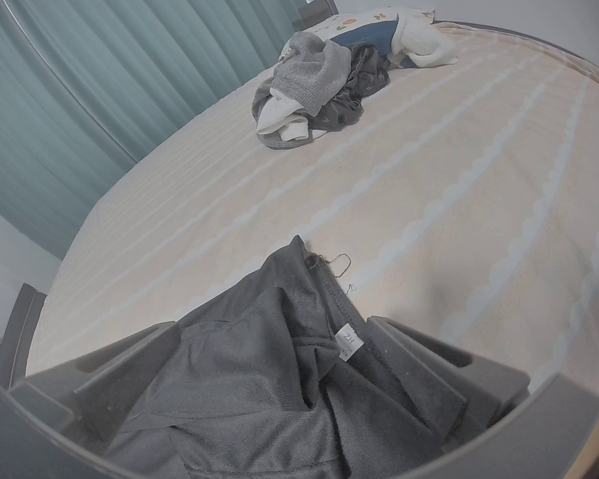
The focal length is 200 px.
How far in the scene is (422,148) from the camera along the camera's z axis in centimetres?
21.2

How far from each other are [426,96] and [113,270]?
0.681 metres

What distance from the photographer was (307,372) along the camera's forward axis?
0.112 m

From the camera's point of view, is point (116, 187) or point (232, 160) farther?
point (116, 187)

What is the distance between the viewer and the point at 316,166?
26.4 centimetres

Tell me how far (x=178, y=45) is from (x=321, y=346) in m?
1.623

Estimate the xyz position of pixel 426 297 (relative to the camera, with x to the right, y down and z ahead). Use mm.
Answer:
(94, 43, 140)

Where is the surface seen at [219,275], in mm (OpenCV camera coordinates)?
(-90, 43, 222)

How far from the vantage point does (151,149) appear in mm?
1187

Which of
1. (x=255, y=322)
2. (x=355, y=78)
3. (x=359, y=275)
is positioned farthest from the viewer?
(x=355, y=78)

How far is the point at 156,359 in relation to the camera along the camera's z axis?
6.6 centimetres

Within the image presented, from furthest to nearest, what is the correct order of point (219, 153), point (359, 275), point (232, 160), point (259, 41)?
point (259, 41) > point (219, 153) > point (232, 160) > point (359, 275)

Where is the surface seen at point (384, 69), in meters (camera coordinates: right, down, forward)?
(0.187, -0.335, 0.326)

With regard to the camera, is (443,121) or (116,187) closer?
(443,121)

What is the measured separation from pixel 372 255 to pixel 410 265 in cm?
3.2

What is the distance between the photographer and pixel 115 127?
3.124 ft

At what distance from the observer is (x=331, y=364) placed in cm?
11.4

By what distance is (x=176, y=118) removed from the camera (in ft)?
3.692

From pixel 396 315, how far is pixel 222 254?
0.635 feet

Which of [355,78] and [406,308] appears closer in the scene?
[406,308]

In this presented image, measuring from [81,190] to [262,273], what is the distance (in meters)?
2.018

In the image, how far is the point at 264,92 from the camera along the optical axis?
33.6 cm

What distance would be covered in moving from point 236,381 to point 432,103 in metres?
0.405
